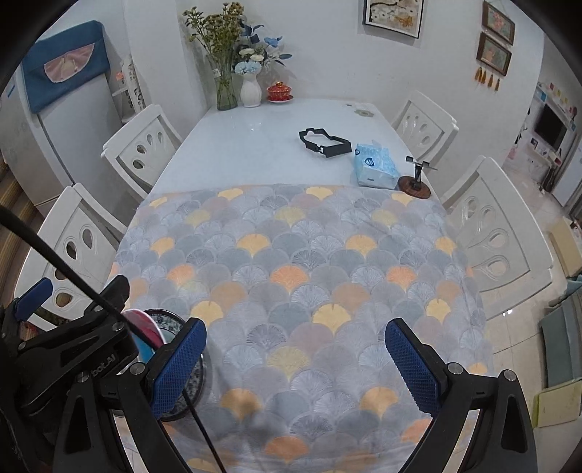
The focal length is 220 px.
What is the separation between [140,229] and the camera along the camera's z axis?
1.372ft

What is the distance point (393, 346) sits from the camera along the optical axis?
0.101m

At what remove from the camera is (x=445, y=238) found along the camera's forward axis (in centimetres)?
39.3

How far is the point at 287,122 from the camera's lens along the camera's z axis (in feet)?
2.255

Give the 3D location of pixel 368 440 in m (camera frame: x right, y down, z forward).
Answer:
(0.105, 0.251, 0.219)

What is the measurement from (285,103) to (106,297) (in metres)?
0.992

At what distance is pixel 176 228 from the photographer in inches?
16.45

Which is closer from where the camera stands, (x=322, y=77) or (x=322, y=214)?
(x=322, y=214)

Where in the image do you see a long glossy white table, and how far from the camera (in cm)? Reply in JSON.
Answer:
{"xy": [262, 142], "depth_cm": 61.0}

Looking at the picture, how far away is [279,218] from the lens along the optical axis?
0.424m

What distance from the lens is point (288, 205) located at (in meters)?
0.440

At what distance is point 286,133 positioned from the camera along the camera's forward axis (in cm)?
64.0

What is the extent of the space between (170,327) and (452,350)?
451 millimetres

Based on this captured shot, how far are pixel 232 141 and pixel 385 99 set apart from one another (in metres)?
0.776

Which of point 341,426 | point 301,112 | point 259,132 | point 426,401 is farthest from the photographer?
point 301,112

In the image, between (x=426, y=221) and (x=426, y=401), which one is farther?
(x=426, y=221)

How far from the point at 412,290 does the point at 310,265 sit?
0.595 ft

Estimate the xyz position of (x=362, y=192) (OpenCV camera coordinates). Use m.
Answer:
(0.152, -0.144, 0.460)
